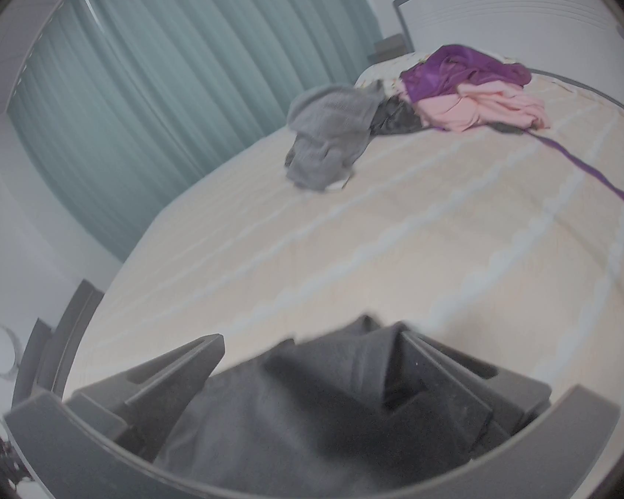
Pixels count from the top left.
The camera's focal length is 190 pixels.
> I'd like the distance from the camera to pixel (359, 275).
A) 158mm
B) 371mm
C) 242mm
A) 158mm
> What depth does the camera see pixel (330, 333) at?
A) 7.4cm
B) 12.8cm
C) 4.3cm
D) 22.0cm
B) 12.8cm
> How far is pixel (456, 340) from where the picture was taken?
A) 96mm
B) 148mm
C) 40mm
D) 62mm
A) 96mm
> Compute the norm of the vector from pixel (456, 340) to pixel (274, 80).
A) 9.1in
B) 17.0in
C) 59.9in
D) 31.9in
C) 59.9in
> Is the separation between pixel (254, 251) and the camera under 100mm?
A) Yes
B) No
B) No
